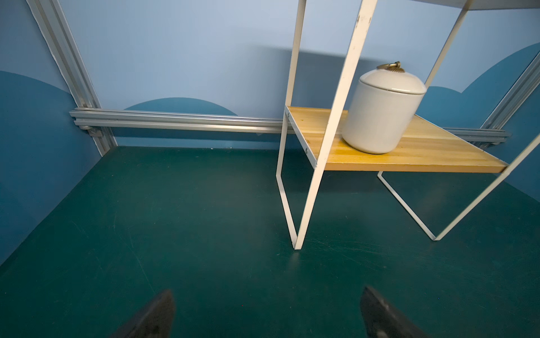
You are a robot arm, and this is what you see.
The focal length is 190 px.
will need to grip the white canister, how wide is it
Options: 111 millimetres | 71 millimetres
71 millimetres
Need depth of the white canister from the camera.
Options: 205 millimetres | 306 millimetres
205 millimetres
